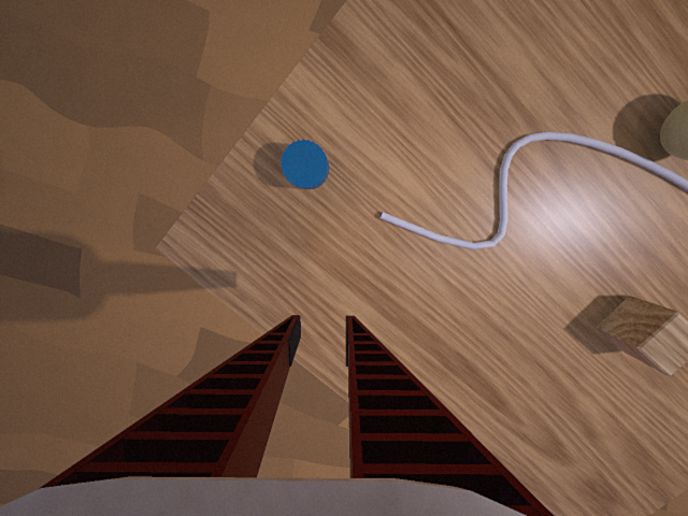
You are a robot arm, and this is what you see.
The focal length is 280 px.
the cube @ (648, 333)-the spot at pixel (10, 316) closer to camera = cube @ (648, 333)
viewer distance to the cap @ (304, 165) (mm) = 176
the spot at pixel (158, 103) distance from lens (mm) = 193
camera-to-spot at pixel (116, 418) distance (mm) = 243
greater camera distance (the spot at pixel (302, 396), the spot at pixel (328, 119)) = spot at pixel (302, 396)
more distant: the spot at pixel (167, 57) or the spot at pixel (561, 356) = spot at pixel (561, 356)
